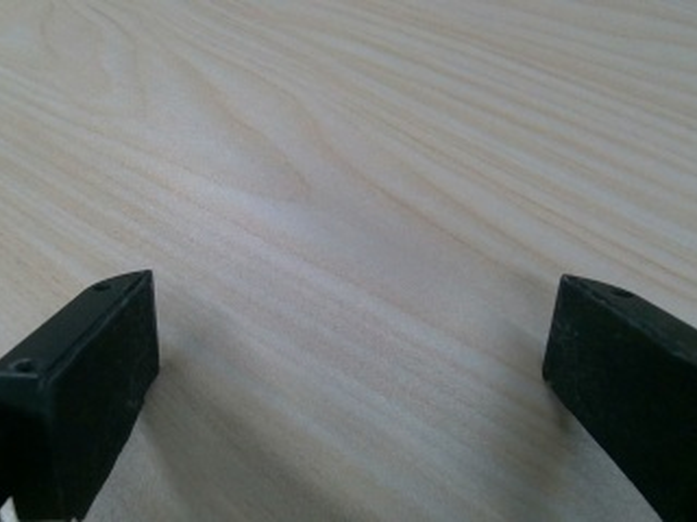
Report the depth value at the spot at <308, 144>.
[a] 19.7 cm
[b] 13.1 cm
b
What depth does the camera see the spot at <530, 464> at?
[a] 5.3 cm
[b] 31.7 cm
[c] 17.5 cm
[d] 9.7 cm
d
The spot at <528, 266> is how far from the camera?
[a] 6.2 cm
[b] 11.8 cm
b
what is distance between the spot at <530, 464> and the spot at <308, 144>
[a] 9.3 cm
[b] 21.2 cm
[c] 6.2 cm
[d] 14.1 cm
a
